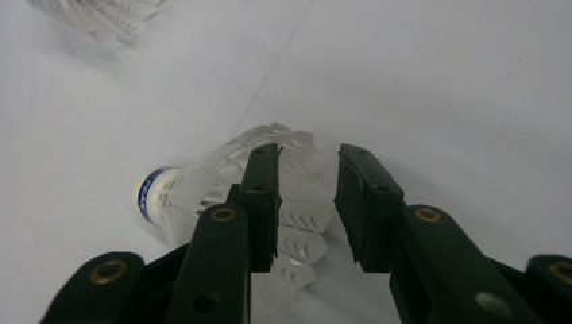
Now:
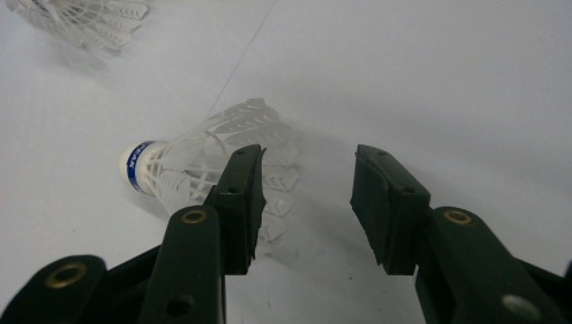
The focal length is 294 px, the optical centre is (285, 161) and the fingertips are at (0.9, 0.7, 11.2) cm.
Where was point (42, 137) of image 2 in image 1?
[46, 136]
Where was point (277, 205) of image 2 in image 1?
[307, 250]
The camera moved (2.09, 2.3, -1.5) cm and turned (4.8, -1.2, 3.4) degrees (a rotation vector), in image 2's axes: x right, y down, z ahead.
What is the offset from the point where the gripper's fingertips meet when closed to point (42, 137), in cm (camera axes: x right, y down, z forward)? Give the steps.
Match in image 1: (46, 136)
Lens distortion: small
With the camera's turn undone = (46, 136) rotated by (-4.8, 1.2, -3.4) degrees = (56, 175)
Parallax in y = 175 − 137 = 38 px
Pixels from centre = 175 − 161 = 14 px
Depth = (focal length × move down − pixels from centre × move ahead) / parallax = (294 × 2.3 − 14 × (-1.5)) / 38 = (676.2 − (-21)) / 38 = 697.2 / 38 = 18.3 cm
Right of the camera ≈ -15.3 cm
Down from the camera ≈ -1.6 cm
Offset = (right, down, depth) − fingertips = (-15.3, -1.6, 18.3) − (0.9, 0.7, 11.2) = (-16.2, -2.3, 7.1) cm
Between the fingers? no
